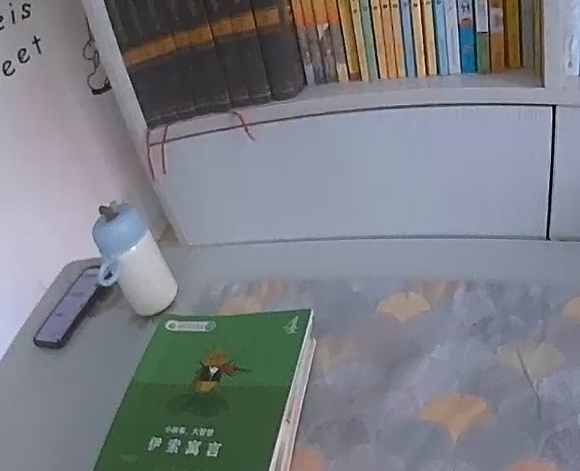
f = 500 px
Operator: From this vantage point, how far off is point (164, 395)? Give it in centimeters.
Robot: Point (164, 395) sits about 40.4cm away.
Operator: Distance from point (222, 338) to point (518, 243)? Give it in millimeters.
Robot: Roughly 338mm in a straight line.
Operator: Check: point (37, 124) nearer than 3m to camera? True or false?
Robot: true
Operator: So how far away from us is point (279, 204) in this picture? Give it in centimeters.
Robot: It's about 61.8cm away.
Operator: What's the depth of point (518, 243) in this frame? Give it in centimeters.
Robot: Maybe 52.3cm.
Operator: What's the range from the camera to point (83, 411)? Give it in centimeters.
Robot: I'd estimate 50.9cm.
